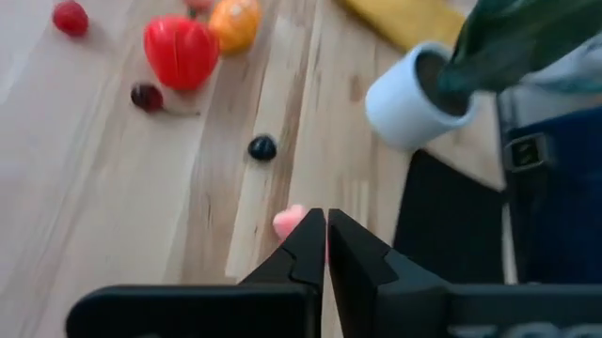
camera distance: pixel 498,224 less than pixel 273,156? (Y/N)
N
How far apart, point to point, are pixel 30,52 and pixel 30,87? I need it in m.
0.030
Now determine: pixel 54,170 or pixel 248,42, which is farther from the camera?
pixel 248,42
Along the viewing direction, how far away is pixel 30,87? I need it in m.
0.218
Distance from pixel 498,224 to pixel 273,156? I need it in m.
0.298
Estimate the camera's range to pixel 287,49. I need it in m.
0.330
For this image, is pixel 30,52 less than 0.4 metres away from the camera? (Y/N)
Y
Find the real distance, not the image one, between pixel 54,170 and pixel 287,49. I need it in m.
0.237
